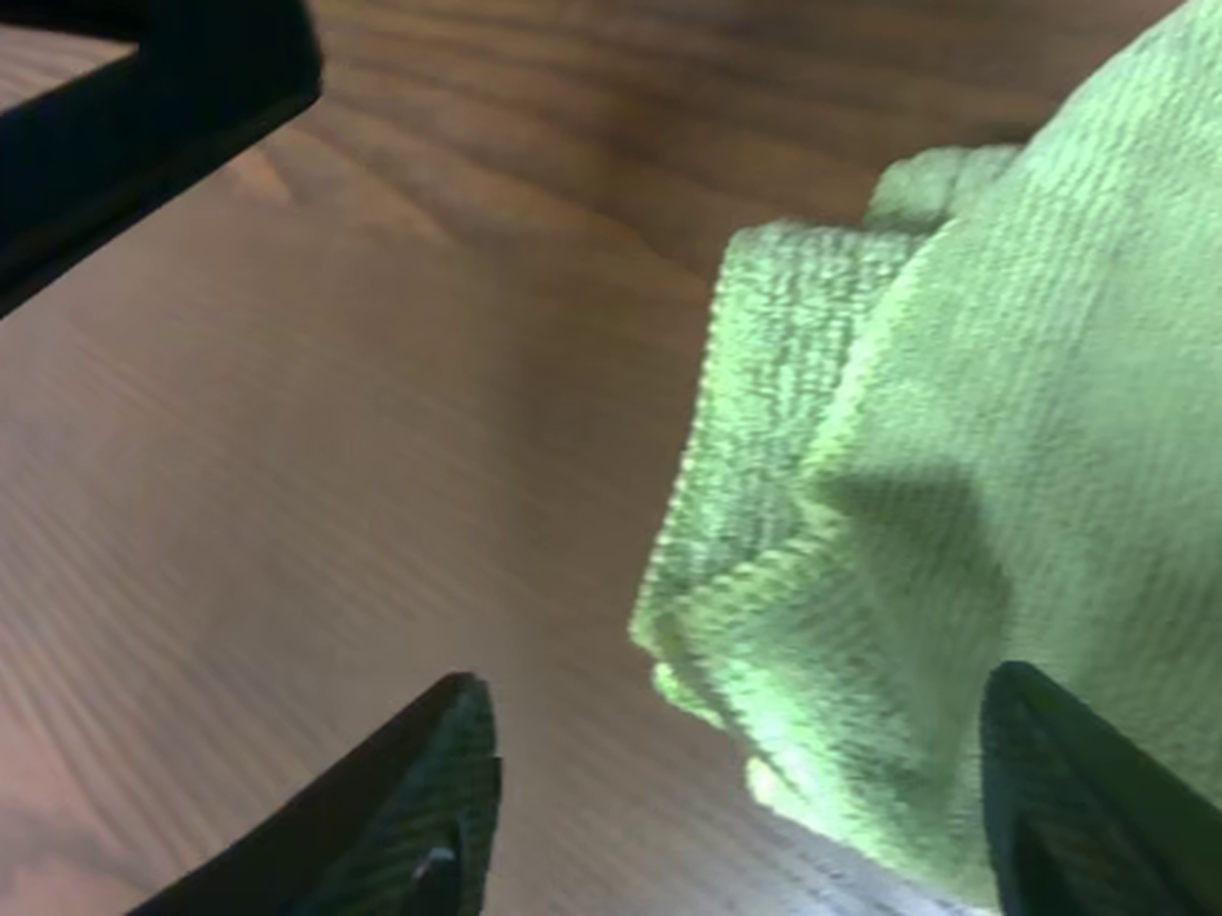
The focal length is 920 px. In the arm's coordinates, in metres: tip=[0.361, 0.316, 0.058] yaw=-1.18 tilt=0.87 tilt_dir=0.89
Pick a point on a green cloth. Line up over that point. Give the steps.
Green cloth: pixel (1166, 423)
Where the gripper would land: (761, 735)
Error right in the image ≈ 0.044 m
Error up in the image ≈ 0.036 m
Image right, in the arm's axes = (cos(yaw), sin(yaw)) = (cos(-1.18), sin(-1.18)) = (0.381, -0.925)
Image up, in the arm's axes = (-sin(yaw), cos(yaw)) = (0.925, 0.381)
Move = error right × image right + error up × image up = 0.044 × (0.381, -0.925) + 0.036 × (0.925, 0.381) = (0.050, -0.027) m
Target = tip + move = (0.361, 0.316) + (0.050, -0.027) = (0.411, 0.289) m
Length of the move = √(0.050² + (-0.027)²) = 0.057 m
Already lined up (within 0.02 m)? 0.057 ≥ 0.02, so no
